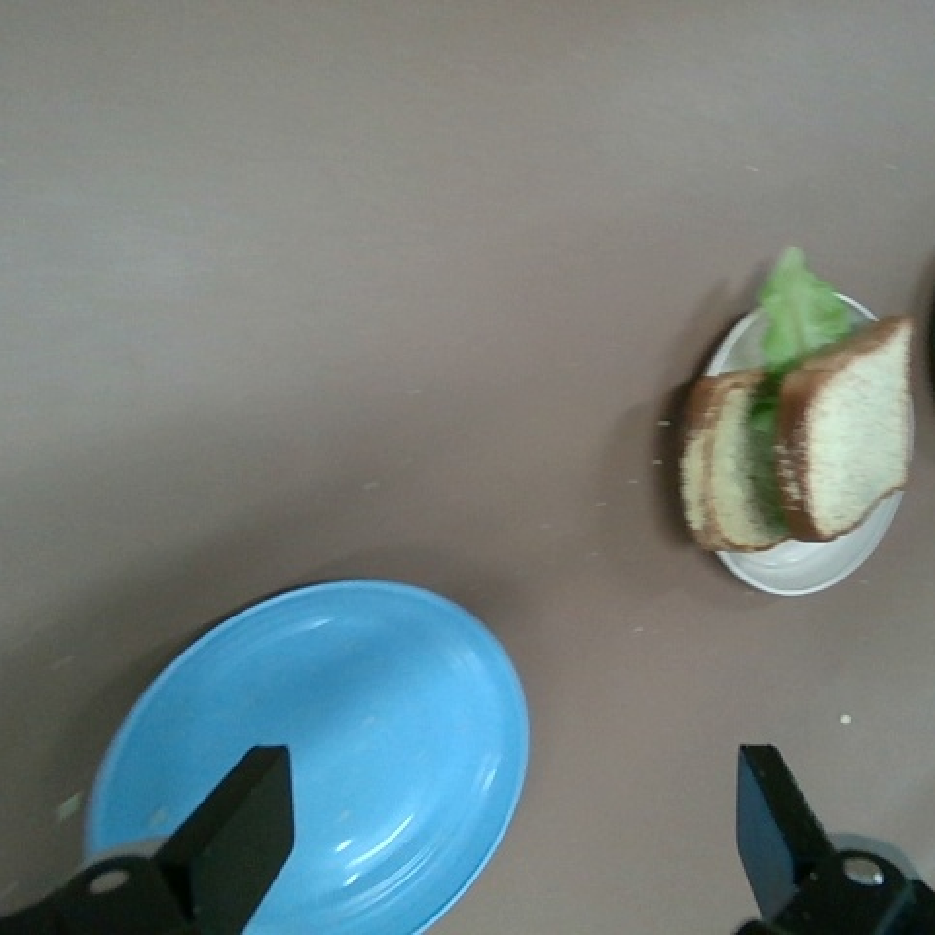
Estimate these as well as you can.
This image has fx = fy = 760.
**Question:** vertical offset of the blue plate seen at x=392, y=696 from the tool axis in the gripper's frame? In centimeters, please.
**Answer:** Down 7.0 cm

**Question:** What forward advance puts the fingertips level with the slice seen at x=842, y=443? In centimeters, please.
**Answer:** 26.5 cm

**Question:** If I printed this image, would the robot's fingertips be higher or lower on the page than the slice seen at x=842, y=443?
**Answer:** Lower

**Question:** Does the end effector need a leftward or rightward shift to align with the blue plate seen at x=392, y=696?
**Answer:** Left

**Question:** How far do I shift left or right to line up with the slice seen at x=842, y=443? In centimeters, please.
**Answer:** Right 16.5 cm

